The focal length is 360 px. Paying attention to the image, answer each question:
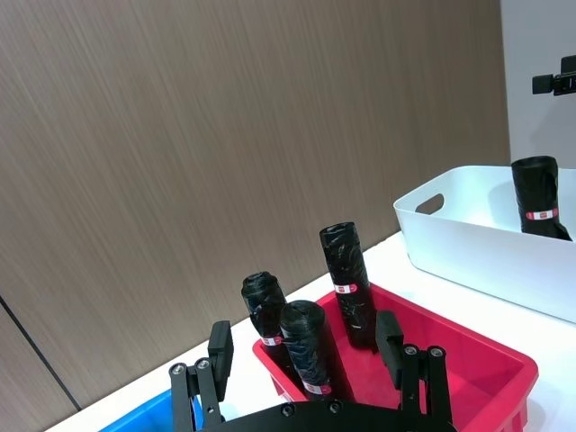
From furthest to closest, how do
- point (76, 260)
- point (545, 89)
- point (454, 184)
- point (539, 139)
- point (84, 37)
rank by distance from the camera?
1. point (539, 139)
2. point (454, 184)
3. point (76, 260)
4. point (84, 37)
5. point (545, 89)

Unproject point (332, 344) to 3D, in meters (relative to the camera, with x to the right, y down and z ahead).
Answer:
(0.038, 0.118, 0.313)

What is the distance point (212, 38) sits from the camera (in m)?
0.506

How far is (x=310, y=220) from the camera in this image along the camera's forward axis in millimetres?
635

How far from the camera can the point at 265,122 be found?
0.565 m

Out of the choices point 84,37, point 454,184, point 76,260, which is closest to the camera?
point 84,37

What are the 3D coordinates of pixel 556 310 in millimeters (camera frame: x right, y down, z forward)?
(309, 115, 406)

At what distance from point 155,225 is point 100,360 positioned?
0.214 m

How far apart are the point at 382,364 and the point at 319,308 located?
7.10 inches

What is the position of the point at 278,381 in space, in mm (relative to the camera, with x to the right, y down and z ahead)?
(-11, 175, 362)

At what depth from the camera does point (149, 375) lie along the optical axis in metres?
0.546

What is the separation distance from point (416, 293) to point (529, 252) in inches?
7.19

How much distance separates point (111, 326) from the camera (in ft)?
1.687

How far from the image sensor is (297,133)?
0.593 meters

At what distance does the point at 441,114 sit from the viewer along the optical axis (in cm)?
72.7

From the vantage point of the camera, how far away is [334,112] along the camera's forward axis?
0.616m

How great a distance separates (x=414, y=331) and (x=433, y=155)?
440mm

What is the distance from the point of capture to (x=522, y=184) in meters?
0.418

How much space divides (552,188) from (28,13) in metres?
0.644

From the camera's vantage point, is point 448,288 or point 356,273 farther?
point 448,288

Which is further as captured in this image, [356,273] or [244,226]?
[244,226]

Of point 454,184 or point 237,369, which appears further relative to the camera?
point 454,184

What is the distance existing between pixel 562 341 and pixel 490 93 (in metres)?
0.578
